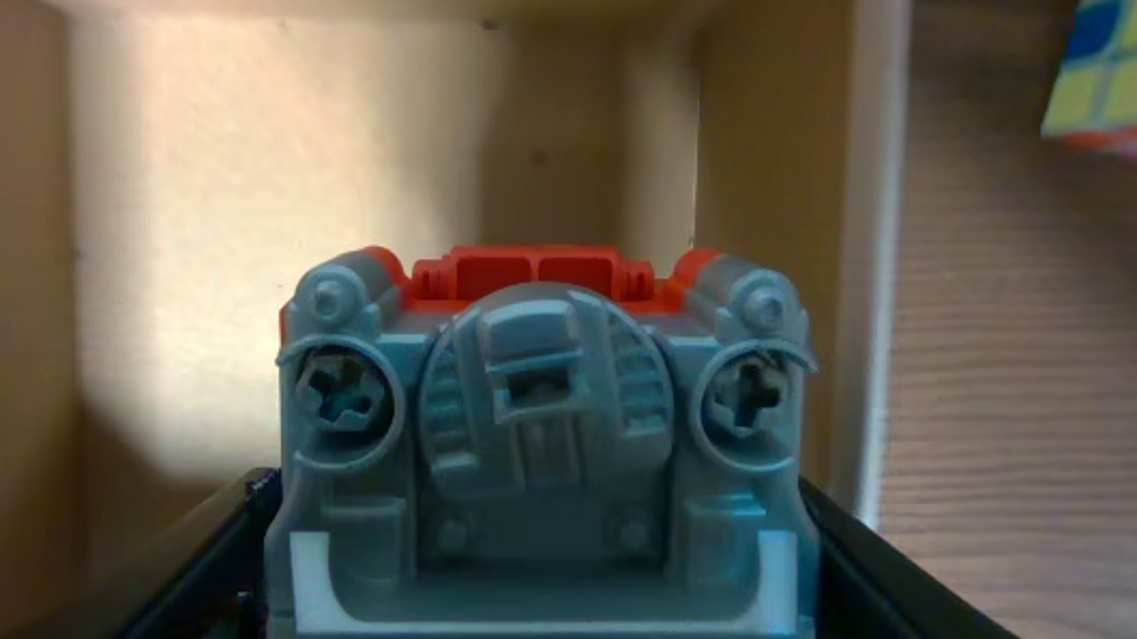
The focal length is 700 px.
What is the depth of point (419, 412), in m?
0.073
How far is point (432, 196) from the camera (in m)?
0.199
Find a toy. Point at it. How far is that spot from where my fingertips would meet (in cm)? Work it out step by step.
Where the fingertips would meet: at (517, 531), depth ≈ 9.5 cm
Toy: at (541, 399), depth ≈ 7.1 cm
Forward = object depth − fingertip depth = 7.1 − 9.5 = -2.4 cm
Right of the fingertips ≈ 0.2 cm
Down from the fingertips ≈ -2.2 cm
Distance = √(forward² + right² + down²) = √((-2.4)² + 0.2² + (-2.2)²) = 3.3 cm
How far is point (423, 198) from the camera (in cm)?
19.9
